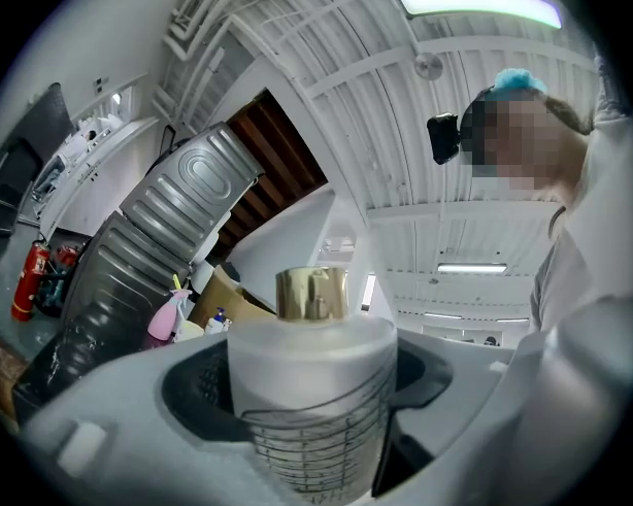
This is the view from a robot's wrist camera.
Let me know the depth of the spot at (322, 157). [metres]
approx. 1.56 m

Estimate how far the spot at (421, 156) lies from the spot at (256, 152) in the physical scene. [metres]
approx. 1.86 m

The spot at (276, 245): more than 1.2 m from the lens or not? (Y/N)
Y

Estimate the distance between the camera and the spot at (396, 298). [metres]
approx. 5.20 m

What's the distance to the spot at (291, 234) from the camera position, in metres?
approx. 1.90 m

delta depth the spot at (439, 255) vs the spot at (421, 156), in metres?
approx. 1.15 m

